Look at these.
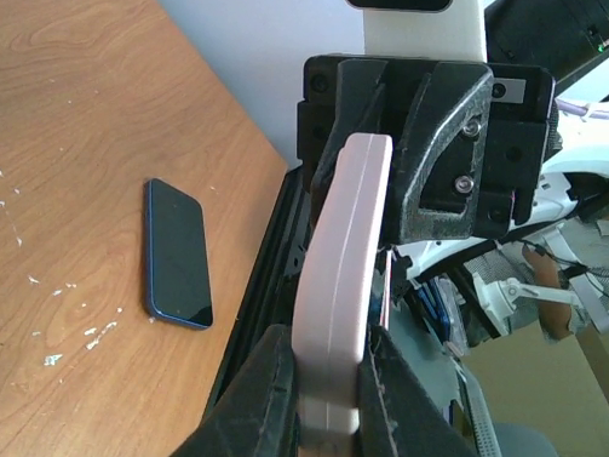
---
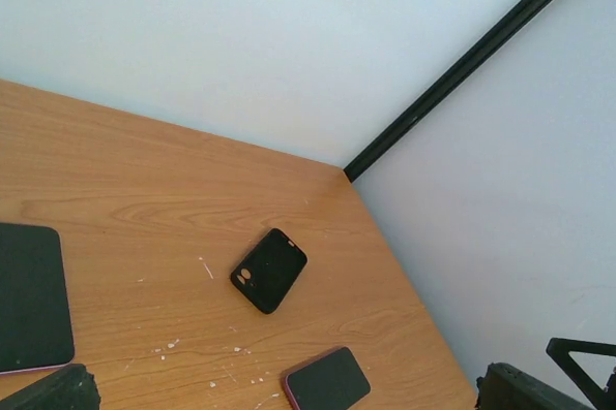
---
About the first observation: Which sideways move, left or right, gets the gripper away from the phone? Right
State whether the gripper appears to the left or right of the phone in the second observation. Right
